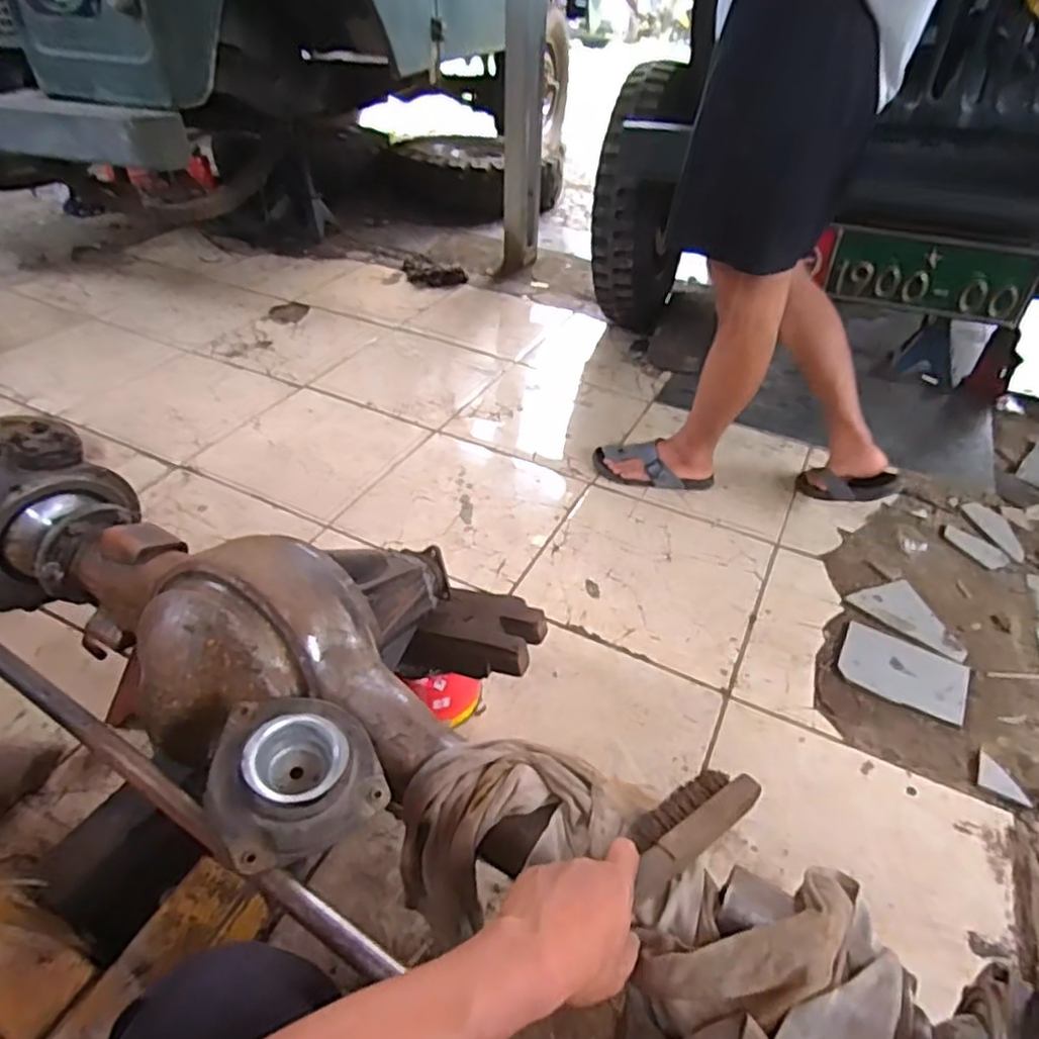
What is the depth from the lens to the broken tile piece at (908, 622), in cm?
118.6
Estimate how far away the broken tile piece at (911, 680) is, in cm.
110.5
